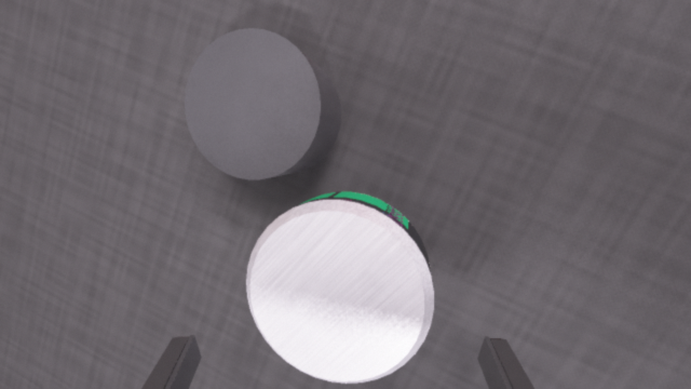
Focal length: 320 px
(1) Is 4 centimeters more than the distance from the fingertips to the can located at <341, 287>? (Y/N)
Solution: Y.
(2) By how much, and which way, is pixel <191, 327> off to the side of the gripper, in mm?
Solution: 92 millimeters left.
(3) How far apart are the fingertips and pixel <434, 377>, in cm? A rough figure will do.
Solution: 8 centimeters.
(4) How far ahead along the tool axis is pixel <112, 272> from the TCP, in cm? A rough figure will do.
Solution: 8 centimeters.
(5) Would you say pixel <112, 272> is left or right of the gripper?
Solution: Left.
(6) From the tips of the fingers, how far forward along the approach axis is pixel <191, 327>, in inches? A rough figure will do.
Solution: 2 inches.
